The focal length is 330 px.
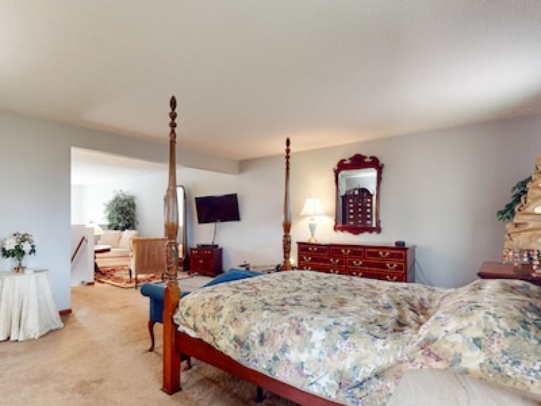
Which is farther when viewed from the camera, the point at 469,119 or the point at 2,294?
the point at 469,119

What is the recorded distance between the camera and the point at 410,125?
4.52 metres

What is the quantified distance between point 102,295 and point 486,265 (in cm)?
496

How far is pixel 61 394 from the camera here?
208cm

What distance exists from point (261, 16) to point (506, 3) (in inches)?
52.6

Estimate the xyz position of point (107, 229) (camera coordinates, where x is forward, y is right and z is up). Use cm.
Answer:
(840, -440, -71)

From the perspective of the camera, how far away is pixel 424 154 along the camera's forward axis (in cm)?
487

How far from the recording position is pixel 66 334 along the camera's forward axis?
3.18 m

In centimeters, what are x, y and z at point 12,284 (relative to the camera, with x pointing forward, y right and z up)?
(305, -264, -84)

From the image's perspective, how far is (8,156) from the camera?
3390 millimetres

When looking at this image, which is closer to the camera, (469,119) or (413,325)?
(413,325)

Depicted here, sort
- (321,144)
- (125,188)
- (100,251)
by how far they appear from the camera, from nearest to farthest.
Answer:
(321,144), (100,251), (125,188)

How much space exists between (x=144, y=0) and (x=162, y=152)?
344 cm

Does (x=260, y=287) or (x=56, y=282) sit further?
(x=56, y=282)

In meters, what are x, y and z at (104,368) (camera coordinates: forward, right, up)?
(2.49, -1.35, -1.35)

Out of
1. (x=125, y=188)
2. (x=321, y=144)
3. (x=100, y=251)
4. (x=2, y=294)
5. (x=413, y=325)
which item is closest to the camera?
(x=413, y=325)

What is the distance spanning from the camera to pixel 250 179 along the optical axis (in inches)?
255

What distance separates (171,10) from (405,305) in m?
2.22

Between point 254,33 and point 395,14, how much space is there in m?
0.82

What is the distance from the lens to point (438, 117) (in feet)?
13.8

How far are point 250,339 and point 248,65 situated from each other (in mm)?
1981

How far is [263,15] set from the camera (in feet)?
6.59

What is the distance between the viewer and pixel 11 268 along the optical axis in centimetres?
337
